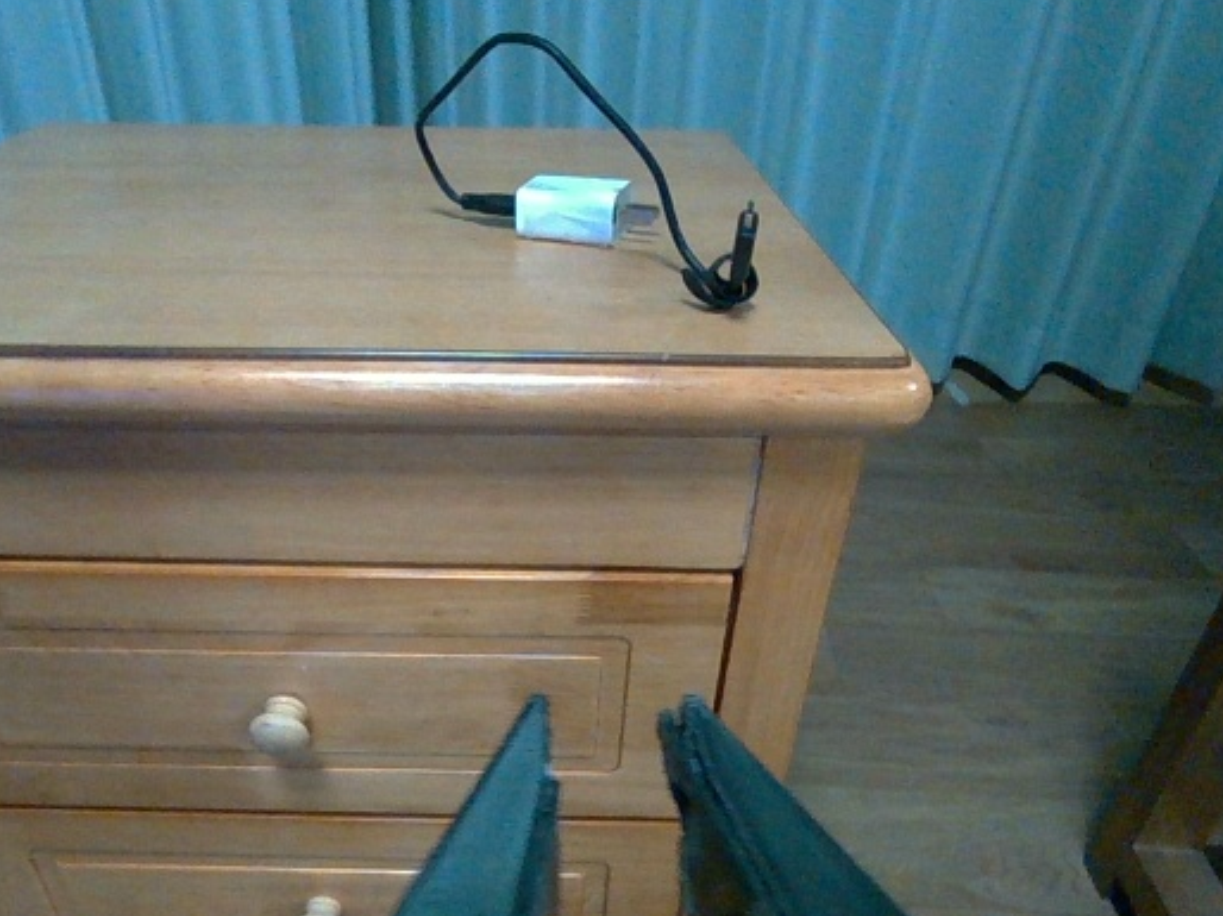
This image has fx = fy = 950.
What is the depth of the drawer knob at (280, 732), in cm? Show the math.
Real size ~ 2.5 cm
Edges: (280, 695), (280, 755)
Apparent size = 755 - 695 = 60 px
Depth = focal length * real size / apparent size = 950 * 2.5 / 60 = 39.6 cm
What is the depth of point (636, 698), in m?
0.416
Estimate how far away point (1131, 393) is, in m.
1.409
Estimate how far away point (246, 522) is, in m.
0.370
